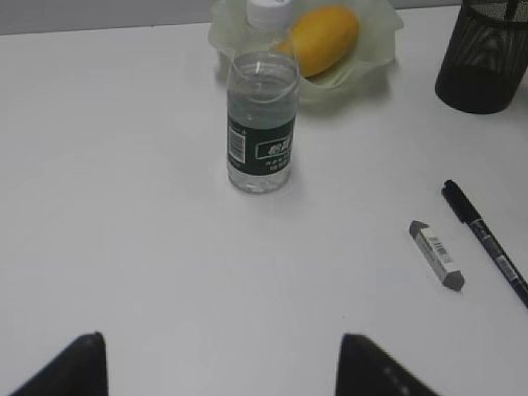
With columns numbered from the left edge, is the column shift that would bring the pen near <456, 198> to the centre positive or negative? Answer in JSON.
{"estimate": "negative"}

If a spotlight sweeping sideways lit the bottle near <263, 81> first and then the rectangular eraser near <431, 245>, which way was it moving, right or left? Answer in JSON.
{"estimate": "right"}

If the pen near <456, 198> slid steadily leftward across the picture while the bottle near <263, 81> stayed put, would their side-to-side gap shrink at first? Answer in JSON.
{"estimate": "yes"}

